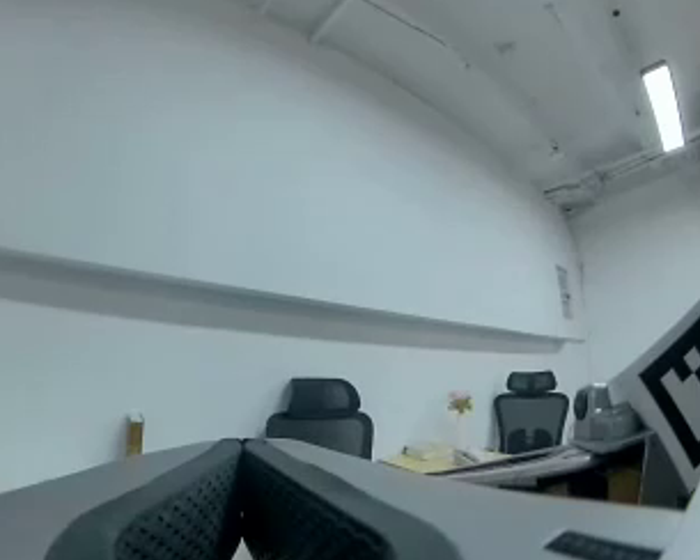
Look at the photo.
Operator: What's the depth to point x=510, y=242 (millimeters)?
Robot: Somewhere near 3089 millimeters.
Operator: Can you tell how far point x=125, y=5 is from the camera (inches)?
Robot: The depth is 44.0 inches.
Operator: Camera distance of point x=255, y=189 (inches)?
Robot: Point x=255, y=189 sits about 55.3 inches away.
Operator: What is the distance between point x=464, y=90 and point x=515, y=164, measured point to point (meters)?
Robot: Best guess: 1.383 meters.
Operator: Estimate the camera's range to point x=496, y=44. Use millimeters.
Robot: I'd estimate 2305 millimeters.
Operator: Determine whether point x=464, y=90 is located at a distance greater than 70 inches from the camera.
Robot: yes
